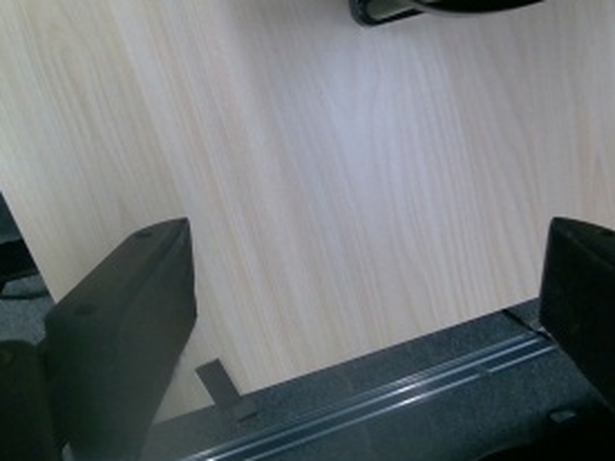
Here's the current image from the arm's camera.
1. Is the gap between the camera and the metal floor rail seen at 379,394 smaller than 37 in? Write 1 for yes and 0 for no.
0
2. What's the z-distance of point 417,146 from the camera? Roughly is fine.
Point 417,146 sits about 14 in away.
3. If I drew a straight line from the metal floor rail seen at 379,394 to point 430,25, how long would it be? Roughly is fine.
roughly 42 in
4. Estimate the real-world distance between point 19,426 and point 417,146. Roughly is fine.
roughly 13 in
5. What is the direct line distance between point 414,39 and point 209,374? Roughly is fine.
12 in
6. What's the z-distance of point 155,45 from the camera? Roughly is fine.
Looks like 12 in.
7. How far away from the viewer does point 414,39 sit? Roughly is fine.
The camera is 13 in from point 414,39.
